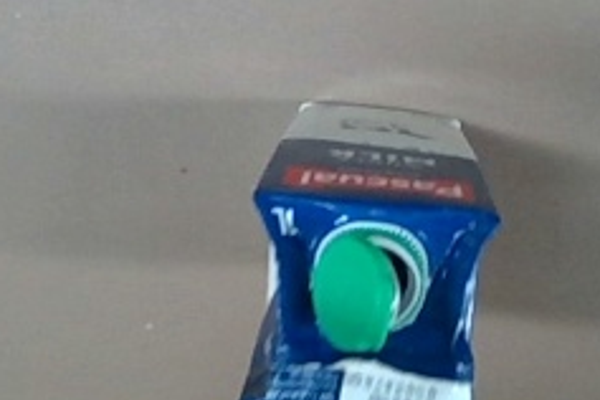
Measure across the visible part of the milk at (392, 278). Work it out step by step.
Physical span ≈ 5.9 cm
Edges: (272, 269), (474, 285)
Span in pixels = sqrt((474 - 272)^2 + (285 - 269)^2) = 203 px
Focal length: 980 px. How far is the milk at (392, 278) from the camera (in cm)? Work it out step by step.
Distance from the camera = focal length * physical span / span in pixels = 980 * 5.9 / 203 = 28.5 cm
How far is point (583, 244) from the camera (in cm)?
47.5
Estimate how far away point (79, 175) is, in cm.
47.8
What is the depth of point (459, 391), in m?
0.278
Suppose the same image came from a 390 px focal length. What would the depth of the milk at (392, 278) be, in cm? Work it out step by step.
Distance from the camera = focal length * physical span / span in pixels = 390 * 5.9 / 203 = 11.3 cm
